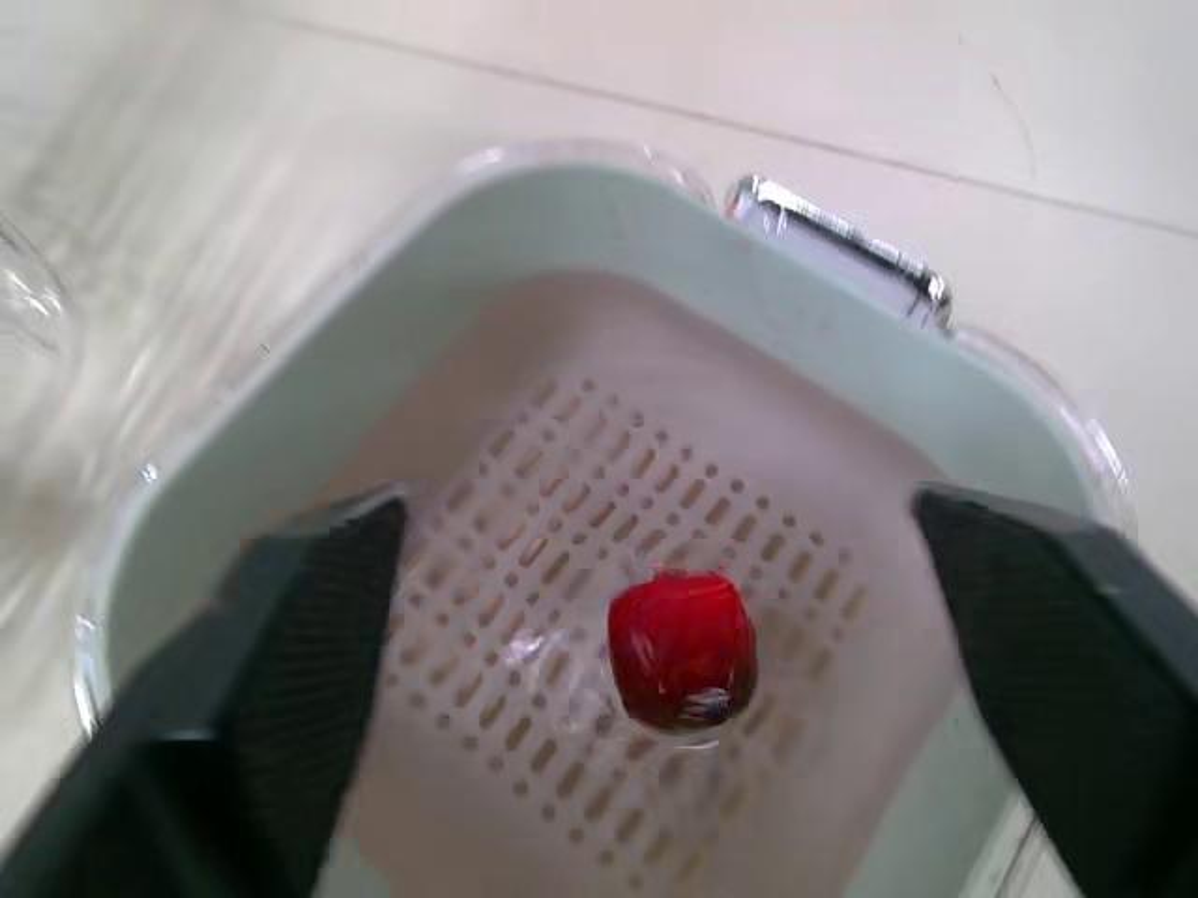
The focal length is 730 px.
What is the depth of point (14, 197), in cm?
26.2
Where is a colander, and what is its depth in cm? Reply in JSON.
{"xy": [618, 382], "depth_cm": 18.7}
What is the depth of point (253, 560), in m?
0.071
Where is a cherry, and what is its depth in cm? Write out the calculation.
Location: (680, 627)
Edge pixels: (683, 571), (683, 730)
Span in the image = 730 - 571 = 159 px
Real span ≈ 3.1 cm
Depth = focal length * real span / span in the image = 730 * 3.1 / 159 = 14.2 cm
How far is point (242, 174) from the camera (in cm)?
26.1
